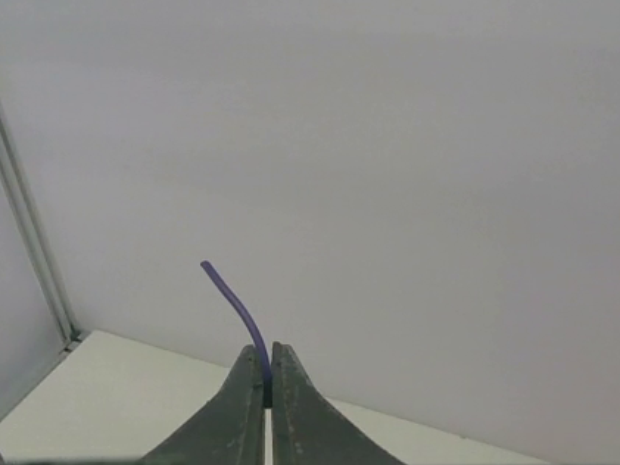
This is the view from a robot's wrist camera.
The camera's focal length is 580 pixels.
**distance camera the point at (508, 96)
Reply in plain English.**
Its depth is about 58.9 centimeters.

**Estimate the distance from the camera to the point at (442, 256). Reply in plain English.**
The point at (442, 256) sits about 70.8 centimeters away.

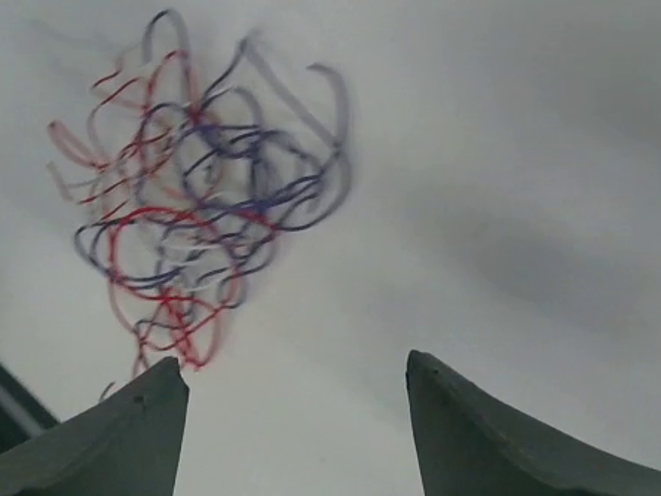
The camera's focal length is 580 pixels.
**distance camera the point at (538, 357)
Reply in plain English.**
Its depth is about 21.6 centimeters.

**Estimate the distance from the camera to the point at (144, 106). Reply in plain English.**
The point at (144, 106) sits about 30.4 centimeters away.

